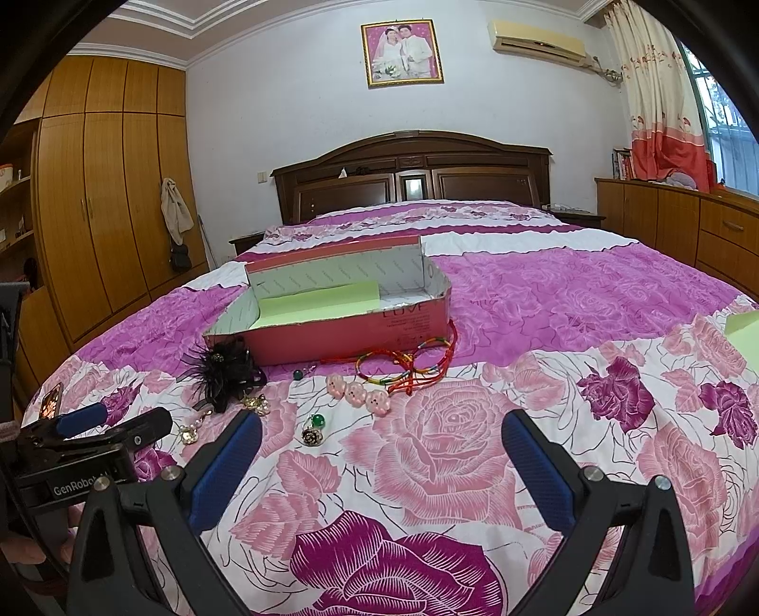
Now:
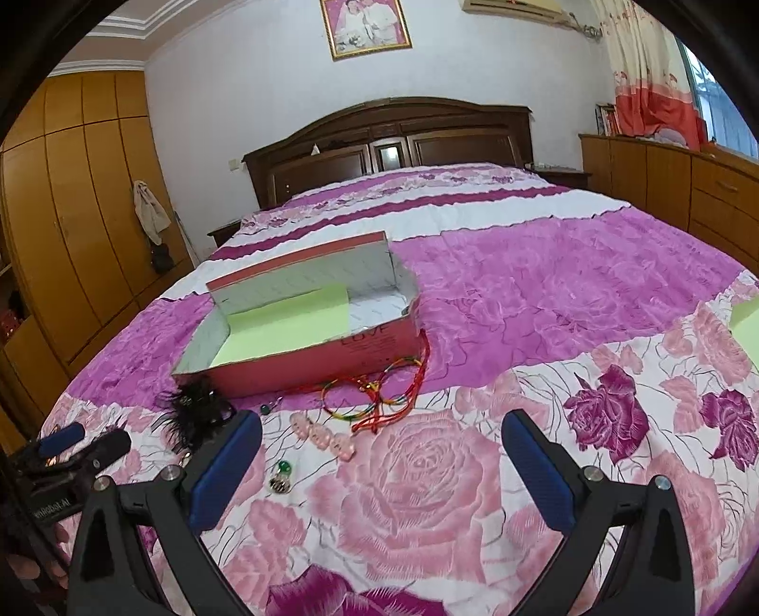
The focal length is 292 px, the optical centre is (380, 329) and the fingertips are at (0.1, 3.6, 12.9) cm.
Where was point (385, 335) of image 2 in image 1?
[422, 313]
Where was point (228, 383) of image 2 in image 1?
[263, 348]
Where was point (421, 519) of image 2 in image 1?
[457, 466]
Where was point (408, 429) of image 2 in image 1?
[441, 392]
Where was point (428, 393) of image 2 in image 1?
[457, 366]
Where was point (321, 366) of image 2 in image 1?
[358, 338]
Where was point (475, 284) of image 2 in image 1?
[496, 290]
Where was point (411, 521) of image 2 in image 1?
[449, 468]
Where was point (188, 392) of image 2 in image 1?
[221, 351]
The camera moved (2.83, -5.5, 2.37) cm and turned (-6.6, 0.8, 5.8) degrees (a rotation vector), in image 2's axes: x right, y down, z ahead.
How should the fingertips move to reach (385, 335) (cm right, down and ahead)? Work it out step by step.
In image 1: (422, 313)
Lens distortion: small
Without the rotation = (422, 313) rotated by (6.6, -0.8, -5.8) degrees = (415, 275)
Shift in y = 275 - 335 = -60 px
Pixels from centre = 275 - 329 = -54 px
Depth = (focal length * move down - pixels from centre * move ahead) / shift = (292 * (-5.5) - (-54) * 2.37) / (-60) = (-1606 - (-127.98)) / (-60) = -1478.02 / (-60) = 24.6 cm
Right of the camera = (x - centre x) * depth / focal length = (385 - 380) * 24.6 / 292 = 0.4 cm
Down from the camera = (y - centre y) * depth / focal length = (335 - 329) * 24.6 / 292 = 0.5 cm
Offset = (right, down, depth) - fingertips = (0.4, 0.5, 24.6) - (0.1, 3.6, 12.9) = (0.3, -3.1, 11.7) cm
Would closing now pinch that exact spot? no
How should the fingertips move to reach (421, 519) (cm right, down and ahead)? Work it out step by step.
In image 1: (457, 466)
Lens distortion: too large to triangulate
Depth ≈ 14.7 cm
Right of the camera ≈ 2.4 cm
Down from the camera ≈ 11.5 cm
Offset = (right, down, depth) - fingertips = (2.4, 11.5, 14.7) - (0.1, 3.6, 12.9) = (2.3, 7.9, 1.8) cm
Would closing now pinch that exact spot? no
